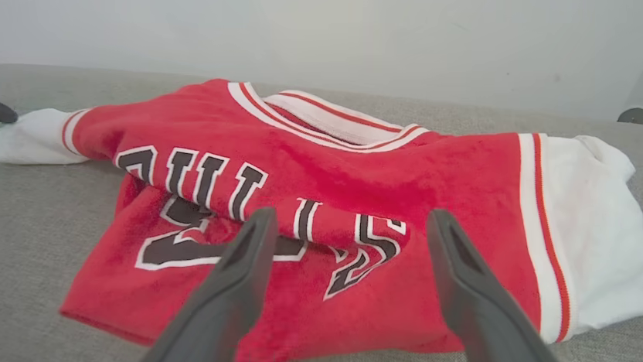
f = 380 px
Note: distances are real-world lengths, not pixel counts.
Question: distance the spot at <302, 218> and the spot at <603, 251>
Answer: 13.9 centimeters

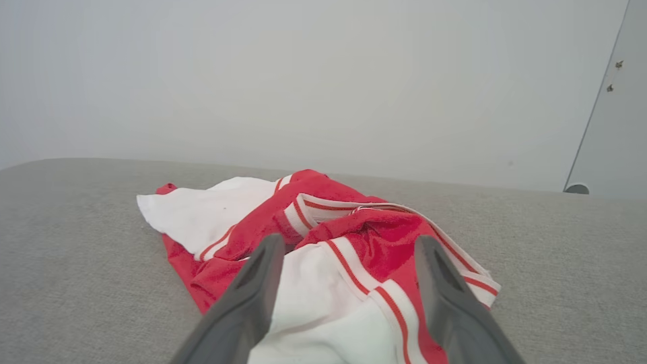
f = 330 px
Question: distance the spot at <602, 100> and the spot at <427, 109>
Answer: 27.2 centimeters

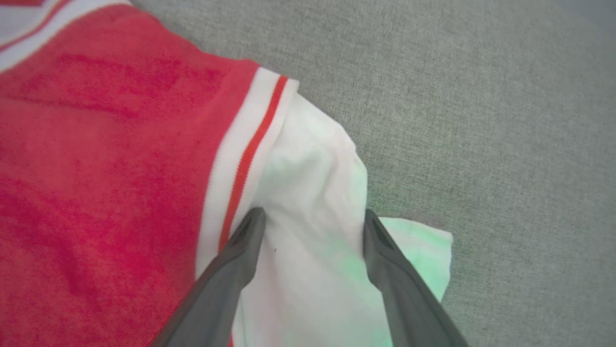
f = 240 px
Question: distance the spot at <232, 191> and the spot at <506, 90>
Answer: 17.1 centimeters

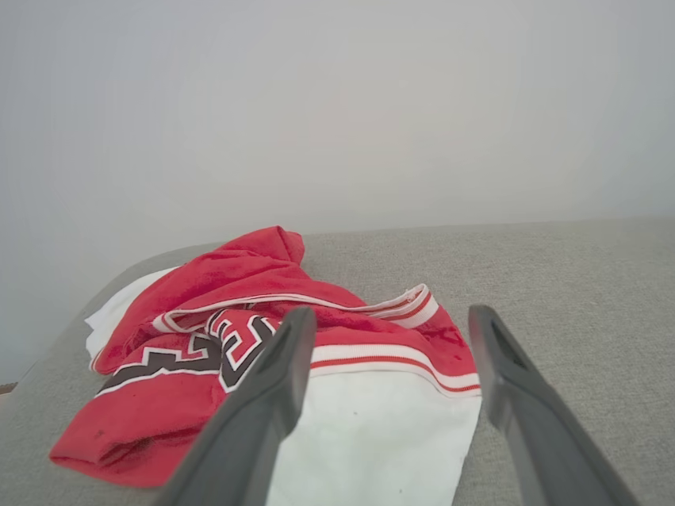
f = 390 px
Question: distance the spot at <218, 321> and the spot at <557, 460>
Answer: 21.7 centimeters

